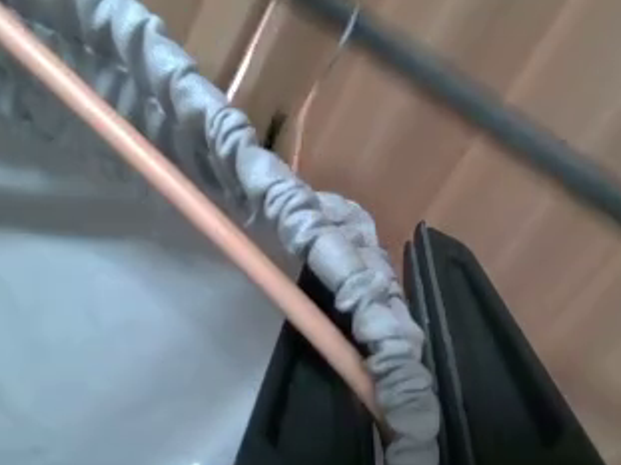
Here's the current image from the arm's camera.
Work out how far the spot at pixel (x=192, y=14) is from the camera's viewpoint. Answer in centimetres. approx. 69.1 cm
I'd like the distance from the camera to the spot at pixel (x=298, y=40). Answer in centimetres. approx. 66.5 cm
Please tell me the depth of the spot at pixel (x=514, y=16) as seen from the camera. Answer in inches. approx. 22.7 in
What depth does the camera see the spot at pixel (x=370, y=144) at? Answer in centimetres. approx. 67.6 cm
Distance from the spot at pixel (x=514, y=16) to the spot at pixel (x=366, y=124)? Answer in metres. approx. 0.174 m
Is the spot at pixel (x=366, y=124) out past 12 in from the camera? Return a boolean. true
